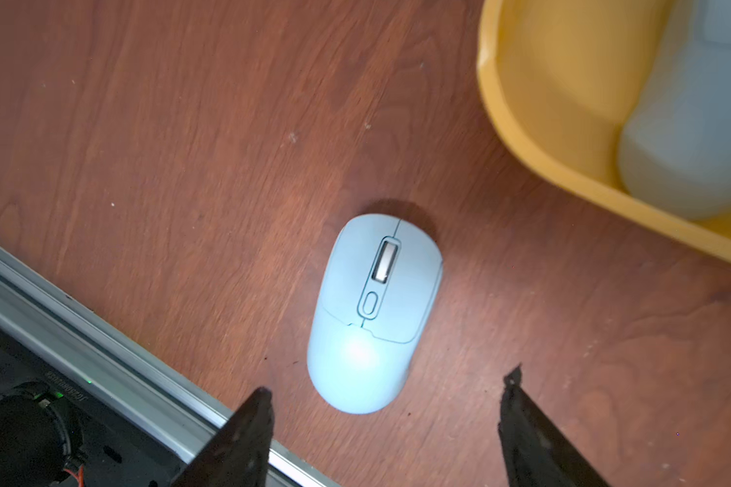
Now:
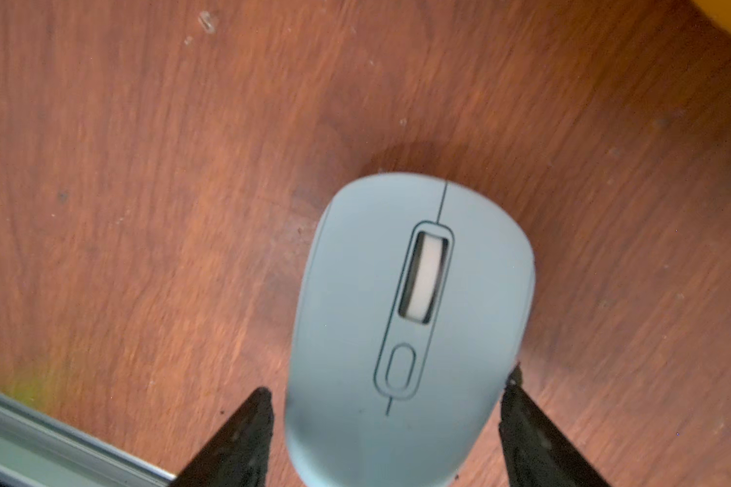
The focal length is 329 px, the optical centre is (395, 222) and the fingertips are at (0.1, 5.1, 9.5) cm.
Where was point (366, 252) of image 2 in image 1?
[358, 249]
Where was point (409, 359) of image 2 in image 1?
[374, 299]
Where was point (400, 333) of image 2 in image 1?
[371, 287]
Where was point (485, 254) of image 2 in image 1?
[416, 255]
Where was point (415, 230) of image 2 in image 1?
[382, 240]
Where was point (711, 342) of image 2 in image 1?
[553, 323]
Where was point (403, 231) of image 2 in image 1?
[376, 240]
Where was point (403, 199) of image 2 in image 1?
[378, 226]
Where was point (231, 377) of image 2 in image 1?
[275, 333]
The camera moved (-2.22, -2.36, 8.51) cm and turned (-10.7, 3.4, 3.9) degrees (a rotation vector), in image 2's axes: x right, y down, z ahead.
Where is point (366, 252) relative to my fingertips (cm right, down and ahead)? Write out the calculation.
Match in image 1: (358, 249)
Lens distortion: small
Corrected for the turn = (358, 249) rotated by (10.7, -3.4, -3.9) degrees = (338, 191)
Disparity in y = 191 - 252 = -61 px
Pixels from centre = 191 - 222 = -31 px
Depth = (focal length × move down - pixels from centre × move ahead) / disparity = (329 × (-2.36) - (-31) × 8.51) / (-61) = (-776.44 - (-263.81)) / (-61) = -512.63 / (-61) = 8.4 cm
Right of the camera = (x - centre x) × depth / focal length = (366 - 395) × 8.4 / 329 = -0.7 cm
Down from the camera = (y - centre y) × depth / focal length = (252 - 222) × 8.4 / 329 = 0.8 cm
Offset = (right, down, depth) - fingertips = (-0.7, 0.8, 8.4) - (0.1, 5.1, 9.5) = (-0.8, -4.3, -1.1) cm
Would the fingertips close on that exact spot? no
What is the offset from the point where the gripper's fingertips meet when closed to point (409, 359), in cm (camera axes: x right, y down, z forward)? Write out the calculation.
Match in image 1: (374, 299)
Lens distortion: small
Corrected for the turn = (374, 299) rotated by (10.7, -3.4, -3.9) degrees = (358, 238)
Disparity in y = 238 - 359 = -121 px
Pixels from centre = 238 - 222 = 16 px
Depth = (focal length × move down - pixels from centre × move ahead) / disparity = (329 × (-2.36) - 16 × 8.51) / (-121) = (-776.44 - 136.16) / (-121) = -912.6 / (-121) = 7.5 cm
Right of the camera ≈ 0.3 cm
Down from the camera ≈ 2.9 cm
Offset = (right, down, depth) - fingertips = (0.3, 2.9, 7.5) - (0.1, 5.1, 9.5) = (0.2, -2.2, -2.0) cm
Would the fingertips close on that exact spot? no
